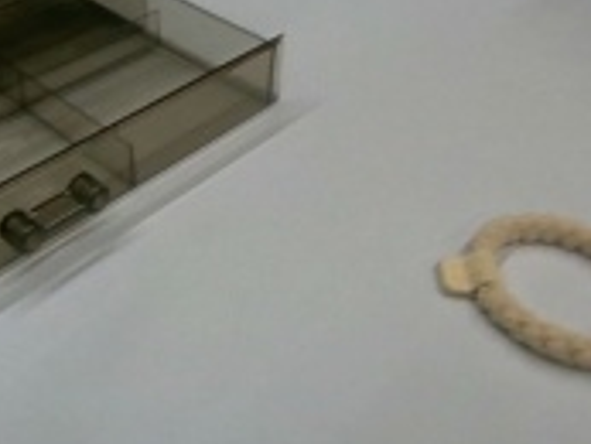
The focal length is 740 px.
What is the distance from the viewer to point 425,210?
0.259 m

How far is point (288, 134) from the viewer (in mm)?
289

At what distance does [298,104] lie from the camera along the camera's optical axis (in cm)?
30.6

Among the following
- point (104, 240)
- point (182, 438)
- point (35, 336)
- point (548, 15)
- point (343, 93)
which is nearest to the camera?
point (182, 438)

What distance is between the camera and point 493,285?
0.226 metres

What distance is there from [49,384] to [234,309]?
2.19 inches

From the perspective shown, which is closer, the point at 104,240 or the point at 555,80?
the point at 104,240

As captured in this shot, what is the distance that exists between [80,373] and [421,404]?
0.297ft

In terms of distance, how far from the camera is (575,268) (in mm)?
242

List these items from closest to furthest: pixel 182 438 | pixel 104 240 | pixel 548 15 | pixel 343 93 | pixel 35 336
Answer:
pixel 182 438
pixel 35 336
pixel 104 240
pixel 343 93
pixel 548 15

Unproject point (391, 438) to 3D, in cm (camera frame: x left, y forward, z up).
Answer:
(-2.3, 19.2, -5.3)

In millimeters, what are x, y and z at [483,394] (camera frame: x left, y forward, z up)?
(-49, 204, -45)

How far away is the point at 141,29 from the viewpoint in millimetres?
327

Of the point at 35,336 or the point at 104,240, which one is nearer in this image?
the point at 35,336

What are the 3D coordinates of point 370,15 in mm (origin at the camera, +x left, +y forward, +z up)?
(-37, 370, 104)

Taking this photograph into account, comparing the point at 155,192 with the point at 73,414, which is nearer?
the point at 73,414

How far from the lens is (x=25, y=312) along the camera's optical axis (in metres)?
0.215

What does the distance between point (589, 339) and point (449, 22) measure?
0.665ft

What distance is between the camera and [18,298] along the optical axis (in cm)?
21.8

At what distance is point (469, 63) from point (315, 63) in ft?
0.229

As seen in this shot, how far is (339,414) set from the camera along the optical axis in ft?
0.643

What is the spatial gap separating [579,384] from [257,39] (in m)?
0.164

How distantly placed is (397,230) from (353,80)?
97 millimetres
